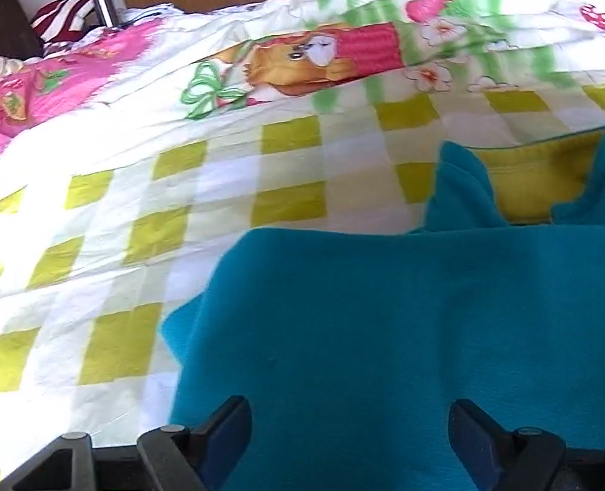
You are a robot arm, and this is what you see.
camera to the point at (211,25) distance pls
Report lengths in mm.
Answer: I'd estimate 834 millimeters.
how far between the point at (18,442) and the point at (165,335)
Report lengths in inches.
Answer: They're about 5.0 inches apart.
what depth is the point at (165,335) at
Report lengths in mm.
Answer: 241 millimeters.
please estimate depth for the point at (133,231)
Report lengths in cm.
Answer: The point at (133,231) sits about 36.3 centimeters away.
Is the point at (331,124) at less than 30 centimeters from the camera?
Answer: no
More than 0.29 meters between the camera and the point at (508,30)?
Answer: yes
